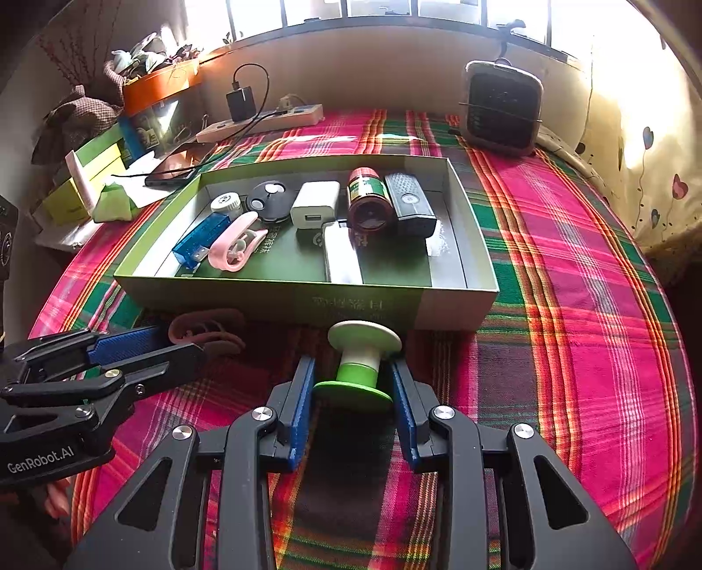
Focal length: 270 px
please estimate depth for the surface at column 242, row 276
Measure in inches. Roughly is fine. Answer in JSON.
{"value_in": 7}
please estimate depth for the surface at column 313, row 517
Measure in inches. Roughly is fine. Answer in JSON.
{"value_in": 3}
please estimate depth for the surface at column 198, row 97
Measure in inches. Roughly is fine. Answer in JSON.
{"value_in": 19}
please estimate depth for the surface at column 359, row 178
Measure in inches. Roughly is fine. Answer in JSON.
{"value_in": 7}
please estimate depth for the surface at column 517, row 319
Measure in inches. Roughly is fine. Answer in JSON.
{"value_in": 5}
